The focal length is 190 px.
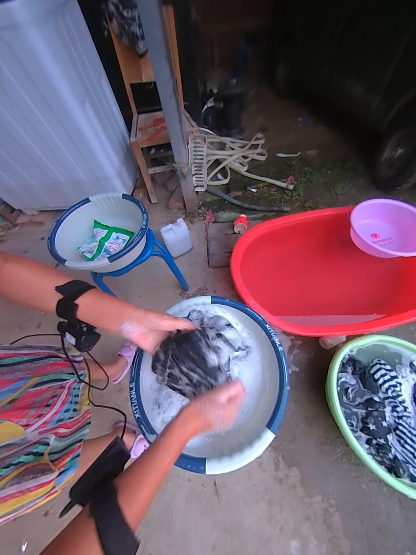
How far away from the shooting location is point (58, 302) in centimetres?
28.8

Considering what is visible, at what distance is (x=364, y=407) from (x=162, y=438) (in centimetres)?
81.2

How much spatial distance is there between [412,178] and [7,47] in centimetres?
204.7

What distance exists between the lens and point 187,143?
107.3 centimetres

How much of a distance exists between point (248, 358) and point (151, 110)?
161.8cm

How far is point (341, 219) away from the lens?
1.017 metres

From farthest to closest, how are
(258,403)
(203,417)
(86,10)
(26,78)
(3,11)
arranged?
(86,10), (26,78), (3,11), (258,403), (203,417)

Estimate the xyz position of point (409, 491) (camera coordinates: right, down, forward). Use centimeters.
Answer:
(60.8, 64.8, 57.6)

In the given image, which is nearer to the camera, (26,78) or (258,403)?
(258,403)

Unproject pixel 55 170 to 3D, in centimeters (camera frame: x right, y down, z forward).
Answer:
(-92.2, -65.1, 115.7)

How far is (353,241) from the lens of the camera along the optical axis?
1015 millimetres

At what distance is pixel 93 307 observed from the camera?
29.4 centimetres

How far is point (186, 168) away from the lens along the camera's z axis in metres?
1.111

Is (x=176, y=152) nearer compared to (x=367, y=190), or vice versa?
(x=176, y=152)

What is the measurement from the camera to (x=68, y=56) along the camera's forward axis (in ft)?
2.927

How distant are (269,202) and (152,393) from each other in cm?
136.4

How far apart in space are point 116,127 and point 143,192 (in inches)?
16.31

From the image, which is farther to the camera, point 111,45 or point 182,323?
point 111,45

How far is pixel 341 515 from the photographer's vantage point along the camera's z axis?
69.6cm

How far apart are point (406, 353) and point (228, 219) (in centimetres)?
119.1

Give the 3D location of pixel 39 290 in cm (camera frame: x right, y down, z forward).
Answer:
(-24.7, 2.0, 28.1)

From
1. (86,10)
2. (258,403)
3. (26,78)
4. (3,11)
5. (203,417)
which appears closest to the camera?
(203,417)

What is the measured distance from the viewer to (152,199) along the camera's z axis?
1.502 m
